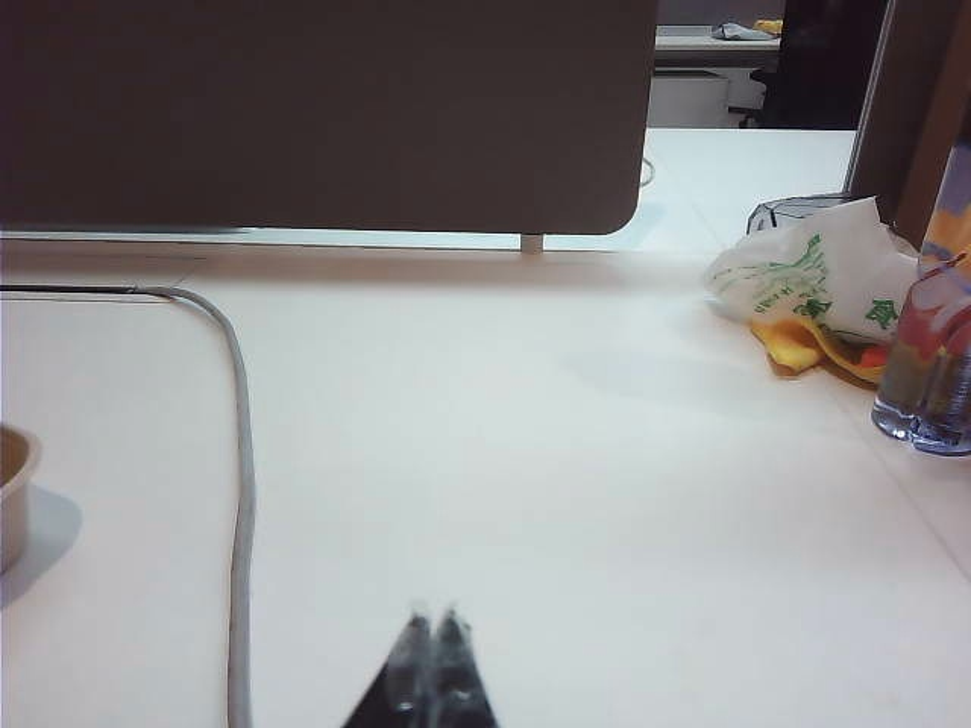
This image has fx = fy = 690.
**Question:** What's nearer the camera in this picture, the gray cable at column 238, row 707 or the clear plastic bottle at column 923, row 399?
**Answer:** gray cable

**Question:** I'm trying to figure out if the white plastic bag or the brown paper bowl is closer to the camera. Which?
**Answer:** brown paper bowl

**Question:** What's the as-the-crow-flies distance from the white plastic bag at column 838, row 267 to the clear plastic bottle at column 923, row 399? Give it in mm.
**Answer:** 110

